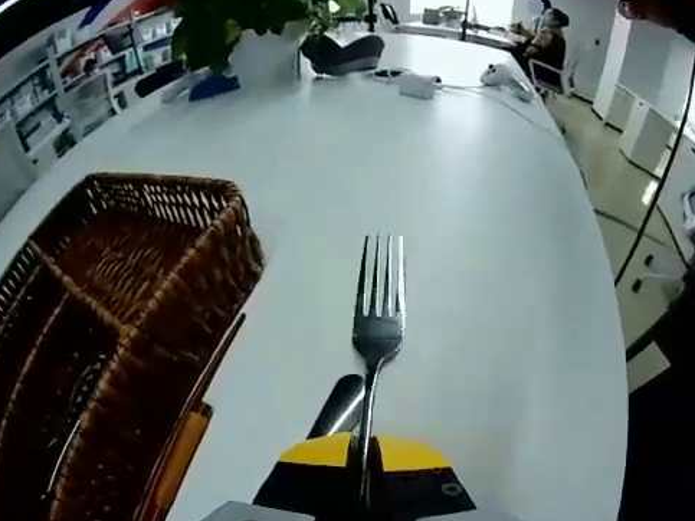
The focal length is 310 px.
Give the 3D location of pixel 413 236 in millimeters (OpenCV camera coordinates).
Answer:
(44, -16, 199)

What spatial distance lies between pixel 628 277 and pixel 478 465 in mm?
1630

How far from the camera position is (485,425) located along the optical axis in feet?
0.38

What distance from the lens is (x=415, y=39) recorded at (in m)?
1.08

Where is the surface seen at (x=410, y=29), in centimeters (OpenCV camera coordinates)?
(56.3, -228.0, 229.1)

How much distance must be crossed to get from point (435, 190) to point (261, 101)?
1.184 feet

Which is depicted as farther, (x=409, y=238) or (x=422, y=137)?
(x=422, y=137)

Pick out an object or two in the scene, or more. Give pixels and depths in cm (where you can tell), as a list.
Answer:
- silver fork (379, 310): 15.3 cm
- potted plant (256, 0)
- dark handle (338, 403): 12.5 cm
- brown wicker tray (199, 209): 18.8 cm

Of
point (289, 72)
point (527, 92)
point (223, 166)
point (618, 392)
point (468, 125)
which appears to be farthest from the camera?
point (289, 72)

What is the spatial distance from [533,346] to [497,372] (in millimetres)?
29

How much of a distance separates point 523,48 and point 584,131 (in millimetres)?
1156

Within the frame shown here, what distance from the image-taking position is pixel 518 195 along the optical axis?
0.759 ft

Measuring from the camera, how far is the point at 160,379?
11.1 centimetres

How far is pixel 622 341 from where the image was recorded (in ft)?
0.43

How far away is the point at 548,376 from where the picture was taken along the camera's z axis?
126 mm

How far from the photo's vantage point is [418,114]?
354 millimetres

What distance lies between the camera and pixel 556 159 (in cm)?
28.5

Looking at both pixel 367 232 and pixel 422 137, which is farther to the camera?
pixel 422 137
